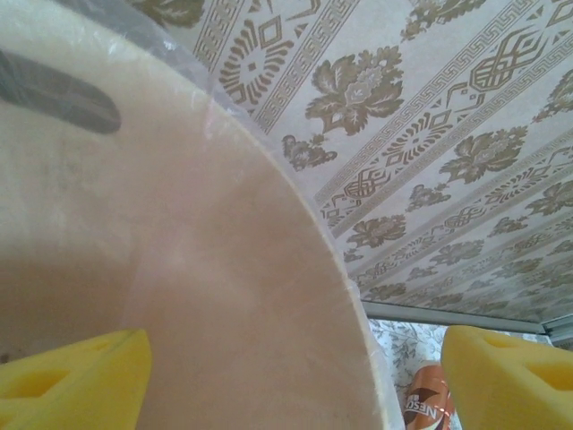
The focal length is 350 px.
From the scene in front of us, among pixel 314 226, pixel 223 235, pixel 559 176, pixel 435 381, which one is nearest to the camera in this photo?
pixel 314 226

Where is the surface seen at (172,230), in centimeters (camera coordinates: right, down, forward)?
(-6.5, 0.8, 19.4)

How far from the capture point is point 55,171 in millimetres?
182

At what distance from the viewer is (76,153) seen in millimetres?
174

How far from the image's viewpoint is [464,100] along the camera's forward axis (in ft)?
0.799

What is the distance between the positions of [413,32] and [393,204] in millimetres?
178

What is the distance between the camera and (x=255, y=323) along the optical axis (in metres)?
0.165

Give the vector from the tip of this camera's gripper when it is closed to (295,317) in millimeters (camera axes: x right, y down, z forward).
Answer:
(1, 7, 48)

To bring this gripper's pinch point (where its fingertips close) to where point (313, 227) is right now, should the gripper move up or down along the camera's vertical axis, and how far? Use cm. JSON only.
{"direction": "up", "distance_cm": 3.0}

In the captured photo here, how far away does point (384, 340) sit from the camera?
0.523 meters

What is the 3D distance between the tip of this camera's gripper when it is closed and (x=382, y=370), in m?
0.040

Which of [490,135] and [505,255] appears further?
[505,255]

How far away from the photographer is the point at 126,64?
5.43 inches

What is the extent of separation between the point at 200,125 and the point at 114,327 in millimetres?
203

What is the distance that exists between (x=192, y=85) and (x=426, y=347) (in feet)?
1.849

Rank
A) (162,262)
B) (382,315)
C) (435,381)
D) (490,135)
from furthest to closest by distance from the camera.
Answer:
1. (382,315)
2. (435,381)
3. (490,135)
4. (162,262)

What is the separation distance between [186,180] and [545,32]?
22.5cm

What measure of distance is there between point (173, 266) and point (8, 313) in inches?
6.34

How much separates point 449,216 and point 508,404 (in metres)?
0.336

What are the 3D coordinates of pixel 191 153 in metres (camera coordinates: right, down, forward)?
(-0.044, -0.028, 0.156)

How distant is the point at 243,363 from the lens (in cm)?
17.0

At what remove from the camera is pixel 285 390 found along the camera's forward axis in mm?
143

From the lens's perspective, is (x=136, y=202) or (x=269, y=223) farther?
(x=136, y=202)

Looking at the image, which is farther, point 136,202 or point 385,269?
point 385,269

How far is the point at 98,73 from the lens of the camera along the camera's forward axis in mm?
141

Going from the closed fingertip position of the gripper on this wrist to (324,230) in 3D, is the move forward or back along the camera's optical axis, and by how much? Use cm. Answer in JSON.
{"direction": "forward", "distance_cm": 4.2}

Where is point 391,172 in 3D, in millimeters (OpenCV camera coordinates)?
(89, -38, 304)
